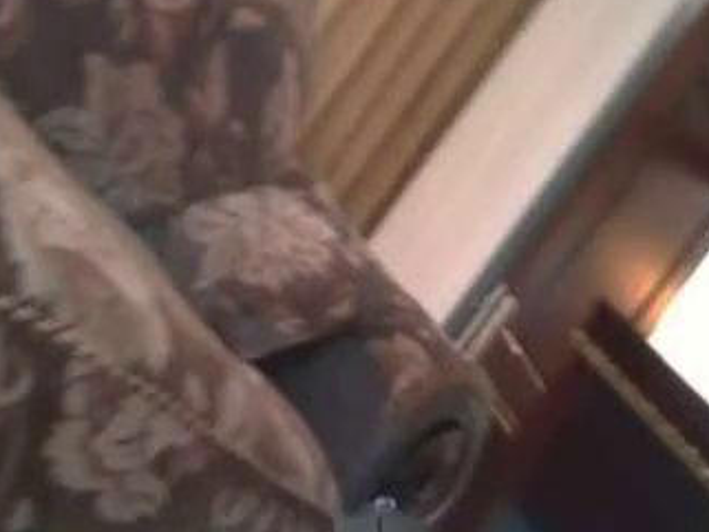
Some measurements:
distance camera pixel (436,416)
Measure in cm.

134.2cm

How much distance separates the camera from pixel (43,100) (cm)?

115.5cm

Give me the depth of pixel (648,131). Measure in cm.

257.4cm

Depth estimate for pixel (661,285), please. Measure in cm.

301.0cm

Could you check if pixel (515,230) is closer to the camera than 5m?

yes

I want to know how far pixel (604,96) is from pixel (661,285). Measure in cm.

79.1cm

